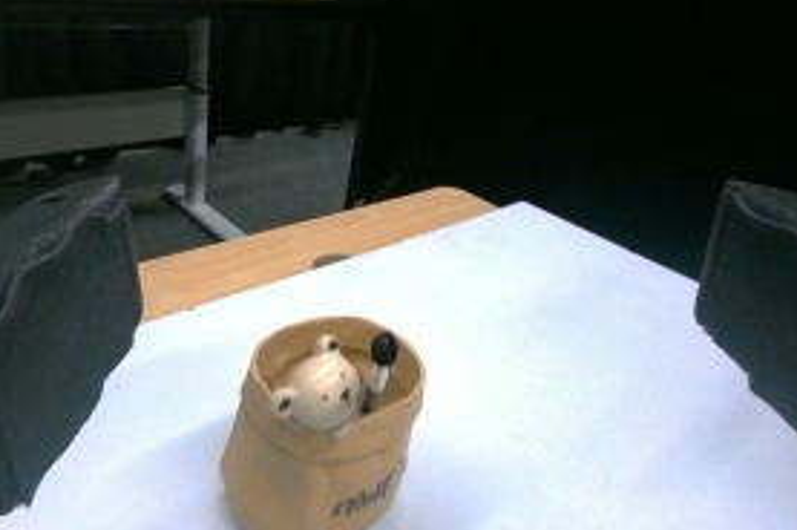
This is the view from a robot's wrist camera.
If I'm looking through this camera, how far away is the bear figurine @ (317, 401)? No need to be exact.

22 centimetres

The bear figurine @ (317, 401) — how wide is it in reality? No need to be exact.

3 centimetres

